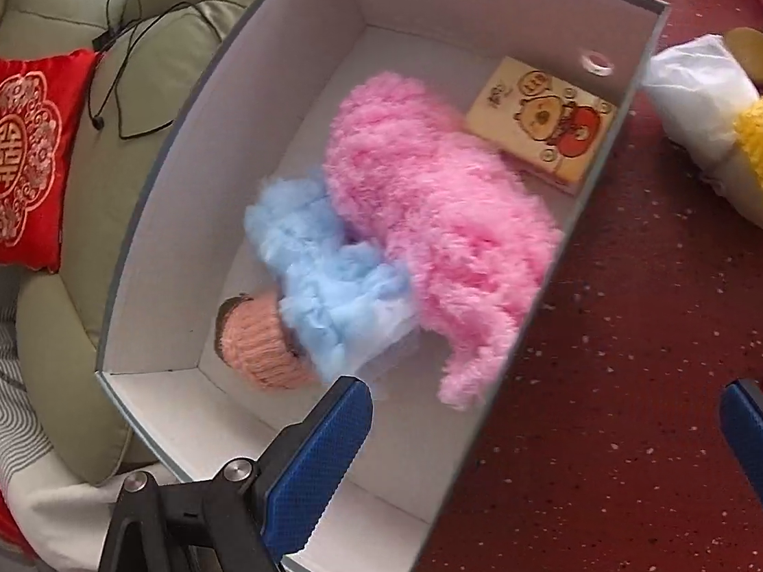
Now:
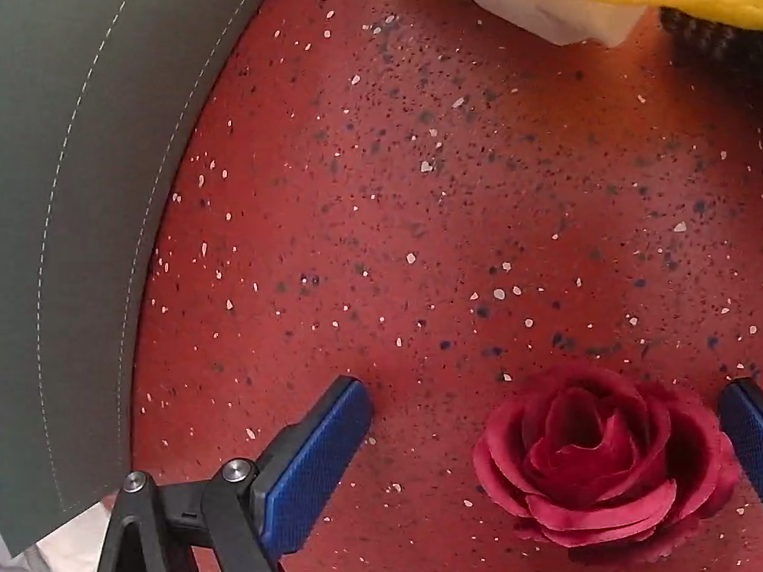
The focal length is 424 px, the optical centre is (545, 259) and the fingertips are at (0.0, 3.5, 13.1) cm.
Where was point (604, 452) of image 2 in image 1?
out of view
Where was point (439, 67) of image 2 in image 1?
[718, 241]
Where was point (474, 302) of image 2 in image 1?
[744, 349]
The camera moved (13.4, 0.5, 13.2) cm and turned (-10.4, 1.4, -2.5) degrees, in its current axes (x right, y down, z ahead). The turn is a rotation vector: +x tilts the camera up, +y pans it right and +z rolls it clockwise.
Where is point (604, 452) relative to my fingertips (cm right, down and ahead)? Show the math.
Same point in image 1: out of view, so can't triangulate
Estimated depth ≈ 8.6 cm
Right of the camera ≈ 1.3 cm
Down from the camera ≈ 4.3 cm
Offset = (right, down, depth) - fingertips = (1.3, 4.3, 8.6) - (0.0, 3.5, 13.1) = (1.3, 0.8, -4.5) cm
Would closing now pinch that exact spot? maybe
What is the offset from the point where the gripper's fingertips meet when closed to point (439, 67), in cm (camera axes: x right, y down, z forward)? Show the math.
Same point in image 1: (718, 241)
Lens distortion: too large to triangulate
Estimated depth ≈ 11.2 cm
Right of the camera ≈ -3.1 cm
Down from the camera ≈ -5.6 cm
Offset = (right, down, depth) - fingertips = (-3.1, -5.6, 11.2) - (0.0, 3.5, 13.1) = (-3.1, -9.1, -1.9) cm
Would closing now pinch that exact spot? no
